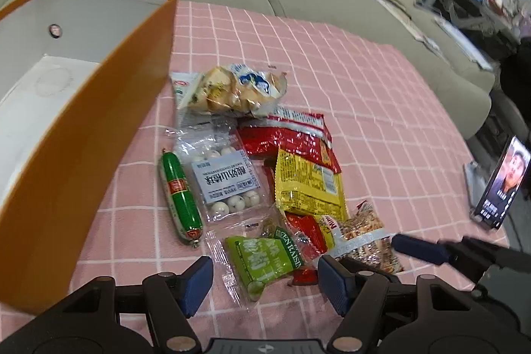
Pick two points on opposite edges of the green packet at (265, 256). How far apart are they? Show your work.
True span ≈ 4.9 cm
Endpoints: (237, 271), (293, 242)
Apparent span = sqrt((293 - 237)^2 + (271 - 242)^2) = 63 px
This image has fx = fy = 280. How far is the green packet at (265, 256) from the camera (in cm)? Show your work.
Distance from the camera = focal length * true span / apparent span = 280 * 4.9 / 63 = 21.8 cm
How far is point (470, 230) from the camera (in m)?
0.359
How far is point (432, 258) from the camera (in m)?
0.193
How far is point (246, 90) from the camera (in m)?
0.252
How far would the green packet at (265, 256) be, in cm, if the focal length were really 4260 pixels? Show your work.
Distance from the camera = focal length * true span / apparent span = 4260 * 4.9 / 63 = 331.3 cm
